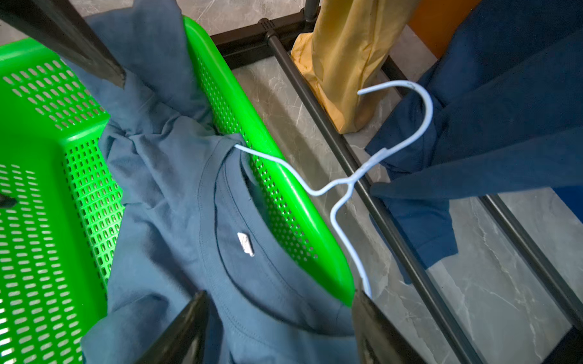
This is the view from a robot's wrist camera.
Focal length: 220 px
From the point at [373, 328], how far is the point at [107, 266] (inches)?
Approximately 11 inches.

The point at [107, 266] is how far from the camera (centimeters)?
That's 23 centimeters.

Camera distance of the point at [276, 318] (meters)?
Somewhere near 0.16 meters.

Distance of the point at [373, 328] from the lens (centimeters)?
The depth is 8 centimeters.

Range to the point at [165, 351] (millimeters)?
It's 62 millimeters away.

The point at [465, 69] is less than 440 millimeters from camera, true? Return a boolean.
True

